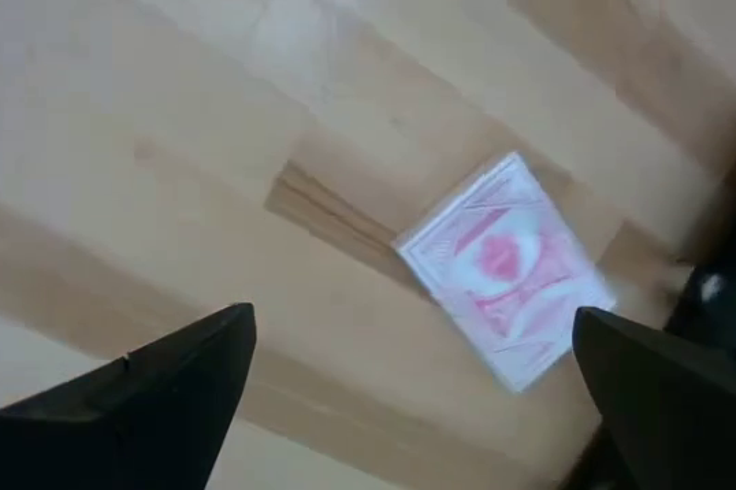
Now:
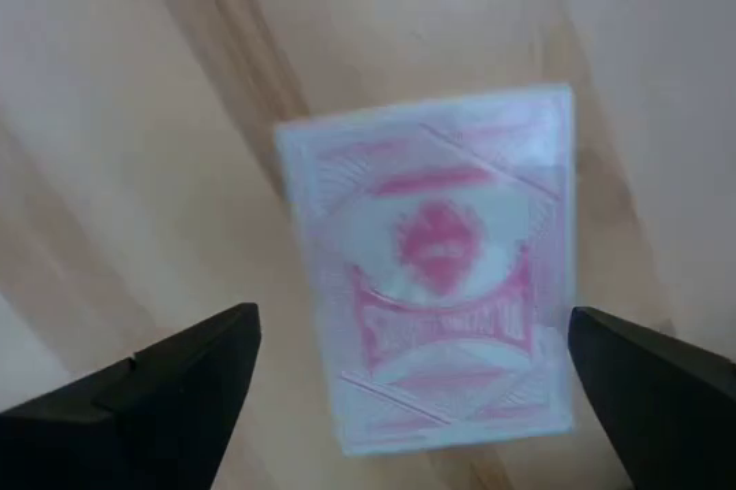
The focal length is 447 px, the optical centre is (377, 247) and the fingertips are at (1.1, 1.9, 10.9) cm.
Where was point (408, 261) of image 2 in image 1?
[490, 273]
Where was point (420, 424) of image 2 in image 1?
[544, 351]
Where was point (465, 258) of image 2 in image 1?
[515, 255]
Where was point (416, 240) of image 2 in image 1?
[488, 261]
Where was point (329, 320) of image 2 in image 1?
[471, 330]
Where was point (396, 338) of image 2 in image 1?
[507, 313]
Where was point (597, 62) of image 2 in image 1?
[517, 128]
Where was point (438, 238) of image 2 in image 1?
[498, 254]
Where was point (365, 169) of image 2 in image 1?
[448, 243]
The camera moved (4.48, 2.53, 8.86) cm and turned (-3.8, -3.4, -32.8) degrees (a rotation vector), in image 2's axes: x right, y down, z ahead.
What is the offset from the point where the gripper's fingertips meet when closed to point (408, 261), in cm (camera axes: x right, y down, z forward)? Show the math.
Match in image 1: (490, 273)
Lens distortion: small
Without the rotation = (490, 273) rotated by (3.8, 3.4, 32.8) degrees = (492, 310)
Shift in x = 492 - 408 = 84 px
Pixels from centre = 492 - 377 = 115 px
Depth = (focal length * move right - pixels from centre * move ahead) / shift = (447 * 4.48 - 115 * 8.86) / 84 = (2002.56 - 1018.9) / 84 = 983.66 / 84 = 11.7 cm
Right of the camera = (x - centre x) * depth / focal length = (408 - 377) * 11.7 / 447 = 0.8 cm
Down from the camera = (y - centre y) * depth / focal length = (261 - 247) * 11.7 / 447 = 0.4 cm
Offset = (right, down, depth) - fingertips = (0.8, 0.4, 11.7) - (1.1, 1.9, 10.9) = (-0.3, -1.5, 0.8) cm
Would the fingertips close on that exact spot? maybe
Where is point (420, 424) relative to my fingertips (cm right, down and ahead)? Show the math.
Match in image 1: (544, 351)
Lens distortion: small
Without the rotation = (544, 351) rotated by (3.8, 3.4, 32.8) degrees = (494, 404)
Shift in x = 494 - 420 = 74 px
Pixels from centre = 494 - 377 = 117 px
Depth = (focal length * move right - pixels from centre * move ahead) / shift = (447 * 4.48 - 117 * 8.86) / 74 = (2002.56 - 1036.62) / 74 = 965.94 / 74 = 13.1 cm
Right of the camera = (x - centre x) * depth / focal length = (420 - 377) * 13.1 / 447 = 1.3 cm
Down from the camera = (y - centre y) * depth / focal length = (424 - 247) * 13.1 / 447 = 5.2 cm
Offset = (right, down, depth) - fingertips = (1.3, 5.2, 13.1) - (1.1, 1.9, 10.9) = (0.2, 3.3, 2.2) cm
Would the fingertips close on that exact spot? no
